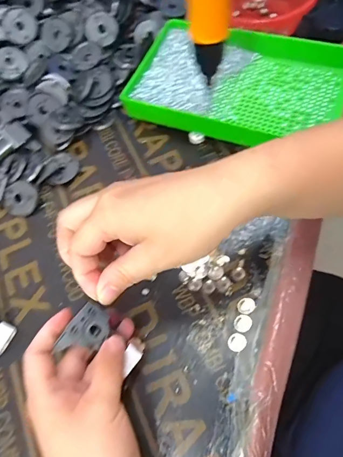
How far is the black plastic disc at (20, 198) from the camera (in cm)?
41.9
